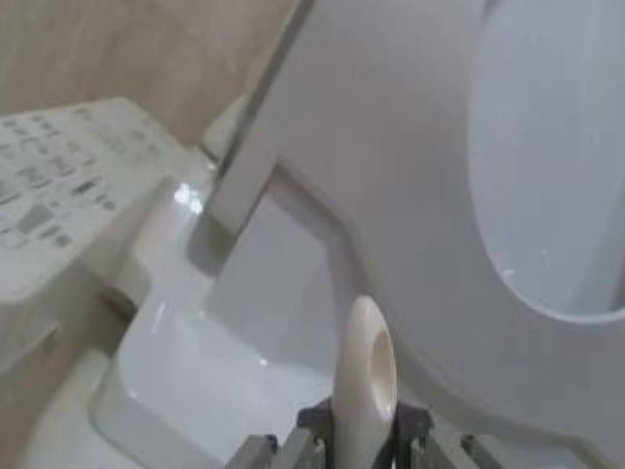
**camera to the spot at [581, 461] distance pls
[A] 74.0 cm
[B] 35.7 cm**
[B] 35.7 cm

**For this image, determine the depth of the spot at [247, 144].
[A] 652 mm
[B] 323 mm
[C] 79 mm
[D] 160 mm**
[B] 323 mm

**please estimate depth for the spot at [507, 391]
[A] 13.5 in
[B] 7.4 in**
[A] 13.5 in

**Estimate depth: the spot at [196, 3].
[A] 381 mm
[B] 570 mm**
[B] 570 mm

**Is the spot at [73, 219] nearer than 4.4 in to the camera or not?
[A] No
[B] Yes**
[A] No

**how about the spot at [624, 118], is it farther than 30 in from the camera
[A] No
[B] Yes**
[A] No

